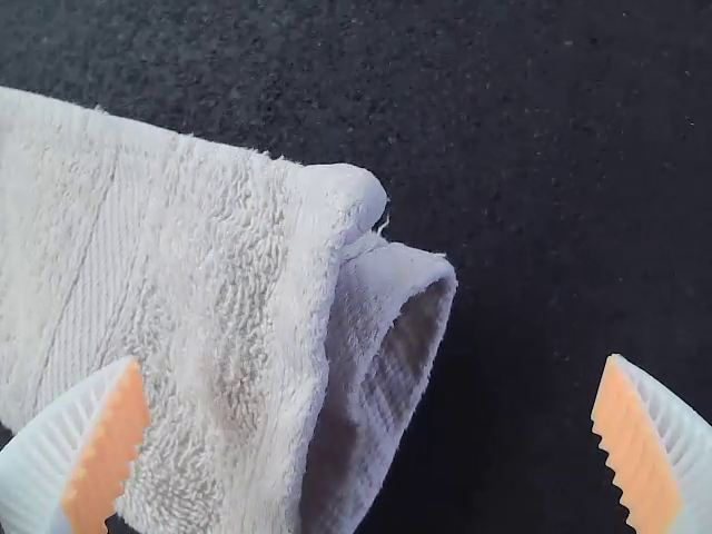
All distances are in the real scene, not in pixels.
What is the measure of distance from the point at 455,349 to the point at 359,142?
5.5 centimetres

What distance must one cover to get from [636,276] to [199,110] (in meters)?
0.124

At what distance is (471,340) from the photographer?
13.6 cm

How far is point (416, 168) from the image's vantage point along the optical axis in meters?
0.144

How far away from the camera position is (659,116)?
13.2 cm

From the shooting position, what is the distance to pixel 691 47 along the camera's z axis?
0.133 meters

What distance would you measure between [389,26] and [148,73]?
0.251 feet

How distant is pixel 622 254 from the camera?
0.428 ft

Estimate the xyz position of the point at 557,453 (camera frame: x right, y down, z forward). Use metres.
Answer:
(0.044, 0.039, 0.128)

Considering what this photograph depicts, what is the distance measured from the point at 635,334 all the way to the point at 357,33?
0.342 feet

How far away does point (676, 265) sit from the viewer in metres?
0.127

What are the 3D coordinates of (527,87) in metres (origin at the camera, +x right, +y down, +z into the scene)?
(0.040, -0.047, 0.139)

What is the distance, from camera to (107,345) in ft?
0.472

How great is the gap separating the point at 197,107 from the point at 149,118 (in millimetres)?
17

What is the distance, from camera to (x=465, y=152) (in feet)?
0.464

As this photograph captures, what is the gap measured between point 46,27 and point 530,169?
189 millimetres

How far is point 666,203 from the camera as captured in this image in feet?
0.424

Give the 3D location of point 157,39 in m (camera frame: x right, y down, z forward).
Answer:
(-0.066, -0.077, 0.172)
